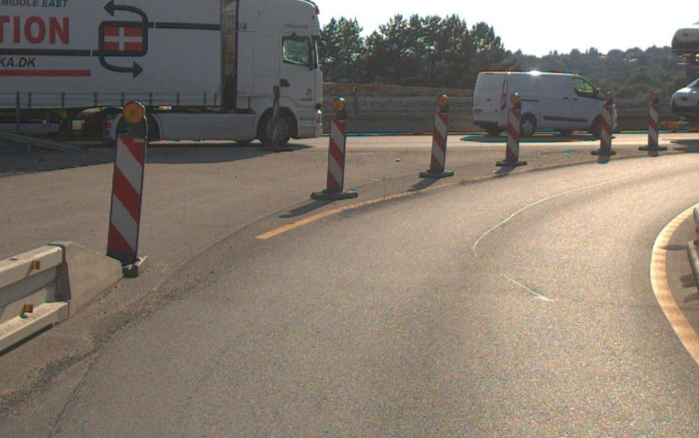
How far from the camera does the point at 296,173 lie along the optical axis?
915 inches

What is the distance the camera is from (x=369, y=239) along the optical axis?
14.3 meters

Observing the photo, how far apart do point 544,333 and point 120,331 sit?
9.99 ft

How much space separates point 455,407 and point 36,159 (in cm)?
1933

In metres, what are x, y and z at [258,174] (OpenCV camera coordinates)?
(-1.66, -0.76, 22.46)

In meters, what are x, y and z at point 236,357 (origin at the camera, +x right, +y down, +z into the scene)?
(-0.70, 0.82, 7.69)

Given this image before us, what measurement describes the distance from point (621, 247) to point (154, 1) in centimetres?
1766

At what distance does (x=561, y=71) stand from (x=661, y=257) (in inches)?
1049

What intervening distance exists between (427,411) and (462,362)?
1427 mm

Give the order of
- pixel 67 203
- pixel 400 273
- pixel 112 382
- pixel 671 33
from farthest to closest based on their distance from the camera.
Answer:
pixel 671 33
pixel 67 203
pixel 400 273
pixel 112 382

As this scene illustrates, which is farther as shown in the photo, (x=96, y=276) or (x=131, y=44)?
(x=131, y=44)

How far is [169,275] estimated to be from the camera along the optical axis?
36.3ft

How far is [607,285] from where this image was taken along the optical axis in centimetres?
1167

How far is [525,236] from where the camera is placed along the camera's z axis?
15016 millimetres

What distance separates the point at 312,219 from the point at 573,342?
25.0 feet

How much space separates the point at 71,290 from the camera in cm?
881

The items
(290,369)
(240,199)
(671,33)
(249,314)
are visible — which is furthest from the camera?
(671,33)

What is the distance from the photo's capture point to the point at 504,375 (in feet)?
24.7

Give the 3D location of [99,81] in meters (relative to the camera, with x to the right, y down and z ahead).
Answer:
(-5.97, -3.10, 28.98)

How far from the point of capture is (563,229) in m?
16.0

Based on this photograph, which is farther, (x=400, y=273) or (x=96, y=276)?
(x=400, y=273)

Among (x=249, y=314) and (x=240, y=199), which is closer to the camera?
(x=249, y=314)

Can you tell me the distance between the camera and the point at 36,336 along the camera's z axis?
7.98 metres
